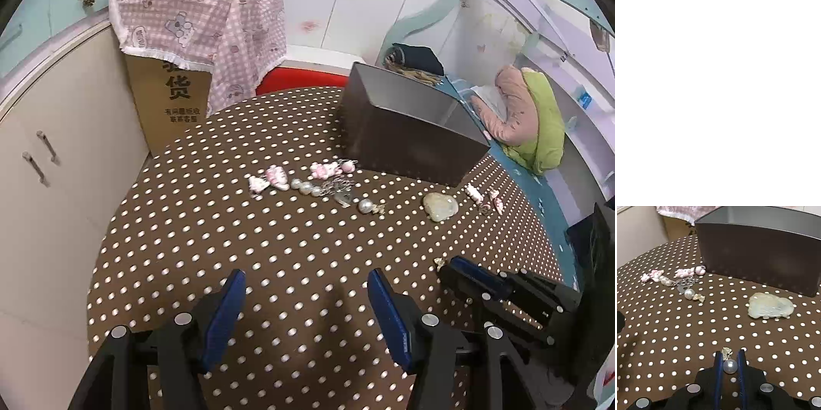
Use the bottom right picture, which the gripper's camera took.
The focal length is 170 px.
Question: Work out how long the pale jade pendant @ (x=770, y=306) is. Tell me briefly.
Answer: Somewhere around 45 millimeters.

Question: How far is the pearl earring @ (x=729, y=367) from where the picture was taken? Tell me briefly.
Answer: 123 millimeters.

